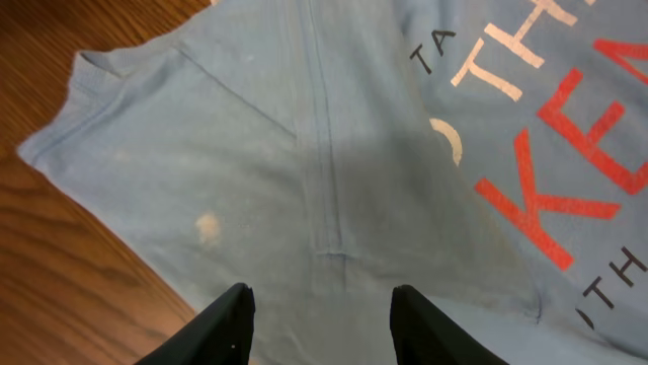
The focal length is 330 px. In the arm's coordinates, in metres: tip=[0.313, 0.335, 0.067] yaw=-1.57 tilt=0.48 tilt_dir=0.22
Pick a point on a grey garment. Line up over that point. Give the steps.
Grey garment: at (241, 142)
Going straight down, the gripper lands at: (336, 257)
Gap right in the image: about -0.051 m
Gap up in the image: about 0.058 m
Image right, in the arm's axes = (cos(yaw), sin(yaw)) = (cos(-1.57), sin(-1.57)) = (0.001, -1.000)
Image up, in the arm's axes = (-sin(yaw), cos(yaw)) = (1.000, 0.001)
Move = gap right * image right + gap up * image up = -0.051 * (0.001, -1.000) + 0.058 * (1.000, 0.001) = (0.058, 0.051) m
Target = tip + move = (0.313, 0.335) + (0.058, 0.051) = (0.371, 0.386) m
Distance to move = sqrt(0.058^2 + 0.051^2) = 0.077 m
Lined up already (within 0.02 m)? 0.077 >= 0.02, so no
